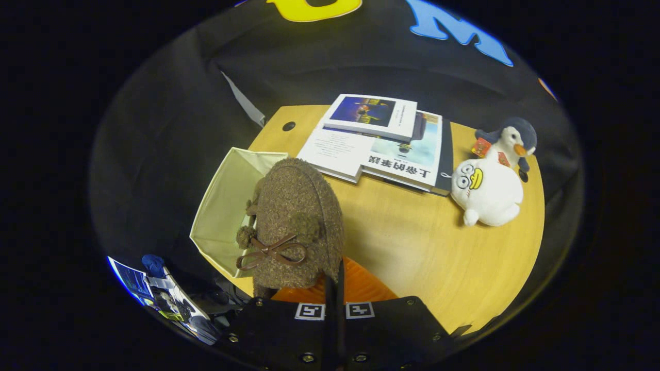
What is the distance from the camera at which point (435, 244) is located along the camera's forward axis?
315mm

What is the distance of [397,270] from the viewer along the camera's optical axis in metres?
0.316

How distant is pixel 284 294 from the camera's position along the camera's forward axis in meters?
0.083

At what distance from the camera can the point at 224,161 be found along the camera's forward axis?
338 mm

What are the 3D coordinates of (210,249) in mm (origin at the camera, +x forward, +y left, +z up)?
(291, 293, -152)

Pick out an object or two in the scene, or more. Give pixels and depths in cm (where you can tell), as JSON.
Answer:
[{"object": "open cream storage box", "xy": [225, 206], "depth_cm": 36.9}, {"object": "table", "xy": [413, 248], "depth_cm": 32.7}, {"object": "fuzzy brown shoe", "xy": [296, 221]}]

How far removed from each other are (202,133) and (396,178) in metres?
0.921

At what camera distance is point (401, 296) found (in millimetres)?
286

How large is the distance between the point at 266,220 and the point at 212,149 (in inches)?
35.79

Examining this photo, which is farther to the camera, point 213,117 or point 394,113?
point 213,117

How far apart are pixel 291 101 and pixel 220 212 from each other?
621 millimetres

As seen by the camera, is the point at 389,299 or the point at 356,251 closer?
the point at 389,299

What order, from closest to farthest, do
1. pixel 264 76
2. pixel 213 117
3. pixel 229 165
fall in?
pixel 229 165
pixel 264 76
pixel 213 117

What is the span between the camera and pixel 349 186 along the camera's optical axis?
0.422 metres

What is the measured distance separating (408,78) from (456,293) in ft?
2.266

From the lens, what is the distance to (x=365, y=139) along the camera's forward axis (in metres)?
0.381

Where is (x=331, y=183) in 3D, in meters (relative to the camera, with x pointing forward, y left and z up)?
(0.439, 0.013, 0.025)

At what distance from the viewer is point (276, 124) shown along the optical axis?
2.051ft
